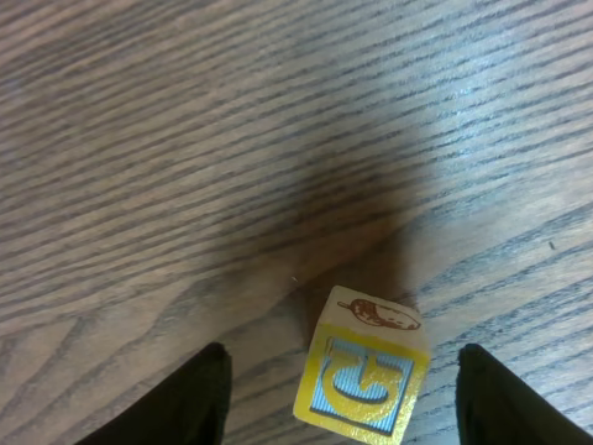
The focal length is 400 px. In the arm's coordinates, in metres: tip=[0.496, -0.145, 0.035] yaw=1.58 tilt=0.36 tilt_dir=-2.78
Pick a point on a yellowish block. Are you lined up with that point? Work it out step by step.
Yellowish block: at (368, 357)
Where the gripper would land: (338, 352)
Error right in the picture ≈ 0.008 m
Error up in the picture ≈ 0.000 m
Picture right, in the arm's axes = (cos(yaw), sin(yaw)) = (cos(1.58), sin(1.58)) = (-0.009, 1.000)
Picture up, in the arm's axes = (-sin(yaw), cos(yaw)) = (-1.000, -0.009)
Move = error right × picture right + error up × picture up = 0.008 × (-0.009, 1.000) + 0.000 × (-1.000, -0.009) = (0.000, 0.008) m
Goal = tip + move = (0.496, -0.145) + (0.000, 0.008) = (0.496, -0.137) m
Distance to move = √(0.000² + 0.008²) = 0.008 m
Lined up (within 0.02 m)? 0.008 < 0.02, so yes
